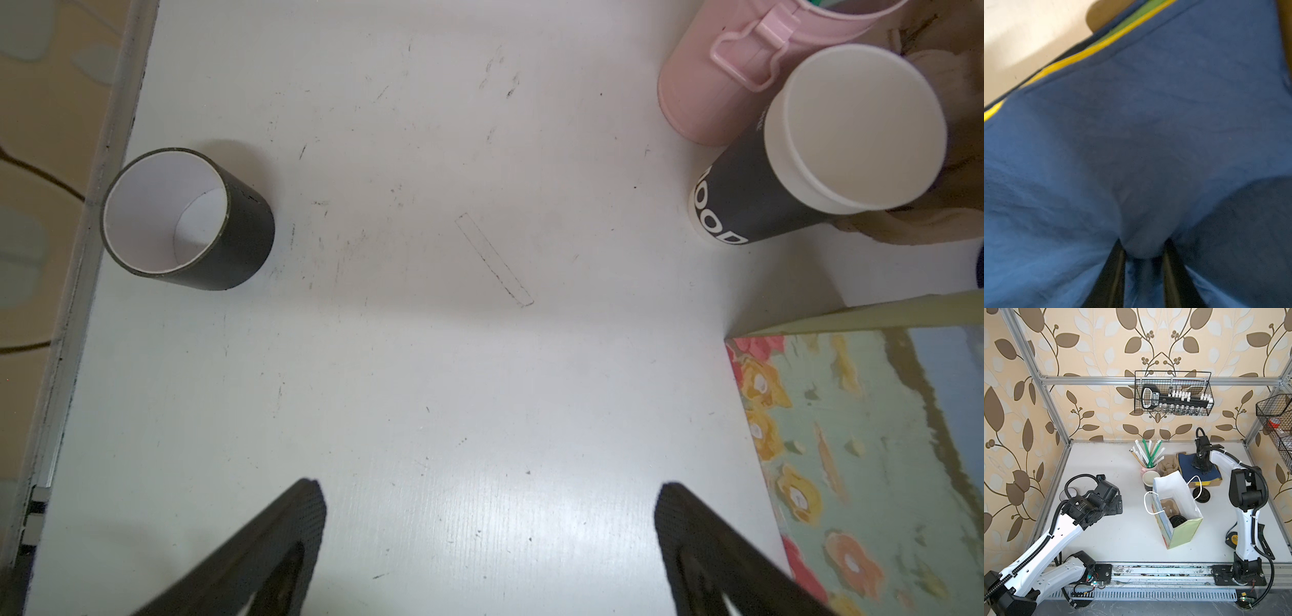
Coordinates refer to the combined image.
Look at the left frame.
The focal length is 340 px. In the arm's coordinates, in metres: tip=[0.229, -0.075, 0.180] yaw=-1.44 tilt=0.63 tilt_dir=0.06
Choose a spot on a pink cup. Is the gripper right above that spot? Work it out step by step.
Pink cup: pixel (692, 90)
Spot straight below the gripper: (475, 417)
Error right in the image ≈ 0.165 m
Error up in the image ≈ 0.229 m
Image right, in the arm's axes = (cos(yaw), sin(yaw)) = (cos(-1.44), sin(-1.44)) = (0.130, -0.991)
Image up, in the arm's axes = (-sin(yaw), cos(yaw)) = (0.991, 0.130)
Move = error right × image right + error up × image up = 0.165 × (0.130, -0.991) + 0.229 × (0.991, 0.130) = (0.248, -0.134) m
Goal = tip + move = (0.229, -0.075) + (0.248, -0.134) = (0.477, -0.209) m
Distance to move = √(0.248² + (-0.134)²) = 0.282 m
Lined up (within 0.02 m)? 0.282 ≥ 0.02, so no
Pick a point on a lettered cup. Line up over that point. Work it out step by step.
Lettered cup: pixel (757, 203)
Spot straight below the gripper: (475, 417)
Error right in the image ≈ 0.178 m
Error up in the image ≈ 0.131 m
Image right, in the arm's axes = (cos(yaw), sin(yaw)) = (cos(-1.44), sin(-1.44)) = (0.130, -0.991)
Image up, in the arm's axes = (-sin(yaw), cos(yaw)) = (0.991, 0.130)
Move = error right × image right + error up × image up = 0.178 × (0.130, -0.991) + 0.131 × (0.991, 0.130) = (0.153, -0.159) m
Goal = tip + move = (0.229, -0.075) + (0.153, -0.159) = (0.382, -0.234) m
Distance to move = √(0.153² + (-0.159)²) = 0.221 m
Lined up before moving (within 0.02 m)? 0.221 ≥ 0.02, so no
